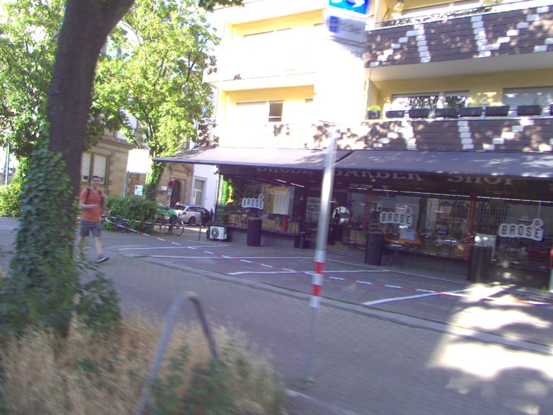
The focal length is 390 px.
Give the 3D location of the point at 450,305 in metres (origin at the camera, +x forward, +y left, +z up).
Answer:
(7.57, -3.33, -1.82)

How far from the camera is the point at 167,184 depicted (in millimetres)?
30477

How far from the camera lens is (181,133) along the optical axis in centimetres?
1420

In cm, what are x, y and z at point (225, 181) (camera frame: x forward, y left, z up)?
(1680, 216, 107)

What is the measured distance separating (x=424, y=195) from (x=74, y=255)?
17.0 meters

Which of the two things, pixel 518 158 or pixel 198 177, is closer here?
pixel 518 158

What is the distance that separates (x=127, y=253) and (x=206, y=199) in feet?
83.0

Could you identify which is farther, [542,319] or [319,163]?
[319,163]

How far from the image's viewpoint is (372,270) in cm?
1120

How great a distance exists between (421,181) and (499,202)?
606 cm

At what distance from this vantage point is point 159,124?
1537 cm

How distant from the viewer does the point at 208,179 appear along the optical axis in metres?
34.9

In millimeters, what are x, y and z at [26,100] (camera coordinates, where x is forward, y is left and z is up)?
(16115, 10334, 4233)

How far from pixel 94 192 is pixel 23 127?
41.3 ft

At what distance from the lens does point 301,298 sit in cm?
696

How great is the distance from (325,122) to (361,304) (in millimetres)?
4289

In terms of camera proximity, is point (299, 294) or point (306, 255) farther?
point (306, 255)

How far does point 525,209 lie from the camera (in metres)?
16.4

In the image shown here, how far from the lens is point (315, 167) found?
10651 mm

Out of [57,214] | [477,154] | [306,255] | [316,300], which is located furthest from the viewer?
[306,255]

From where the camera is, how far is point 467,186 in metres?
11.9

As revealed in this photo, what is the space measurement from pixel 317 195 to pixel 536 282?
7.50 metres

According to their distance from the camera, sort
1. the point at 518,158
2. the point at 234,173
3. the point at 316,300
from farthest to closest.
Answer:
1. the point at 234,173
2. the point at 518,158
3. the point at 316,300
